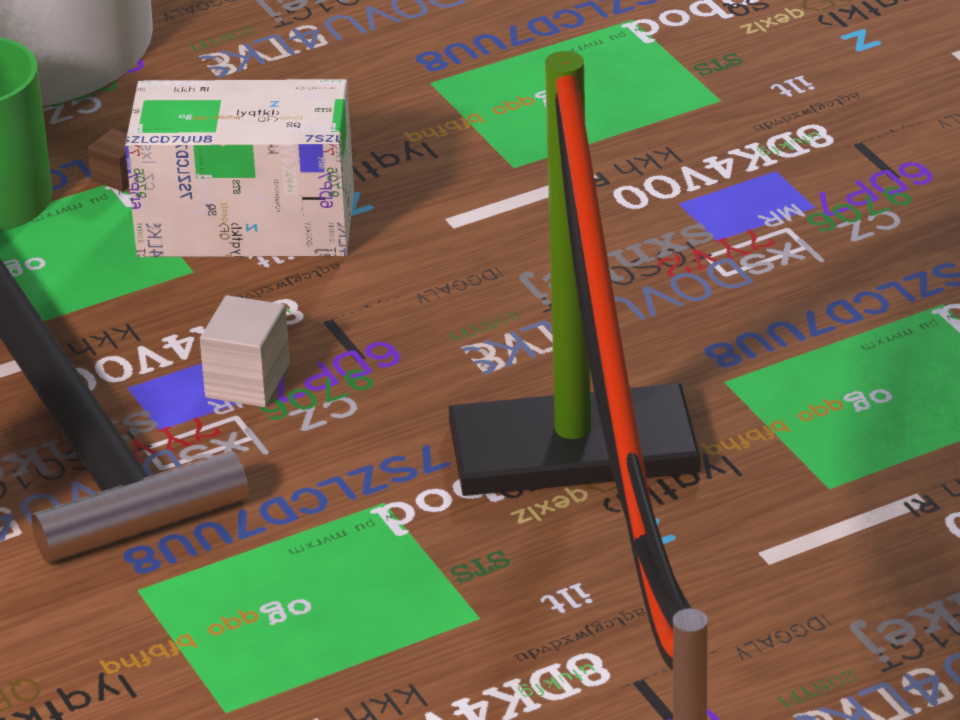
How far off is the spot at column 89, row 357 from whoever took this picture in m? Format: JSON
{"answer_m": 2.12}
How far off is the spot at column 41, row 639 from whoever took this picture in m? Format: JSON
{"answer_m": 1.93}
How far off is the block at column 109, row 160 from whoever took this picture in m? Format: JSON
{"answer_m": 2.24}
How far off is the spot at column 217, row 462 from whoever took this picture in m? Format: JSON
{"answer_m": 2.00}
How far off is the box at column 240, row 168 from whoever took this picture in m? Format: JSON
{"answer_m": 2.15}
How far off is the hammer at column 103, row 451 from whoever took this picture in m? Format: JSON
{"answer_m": 2.01}
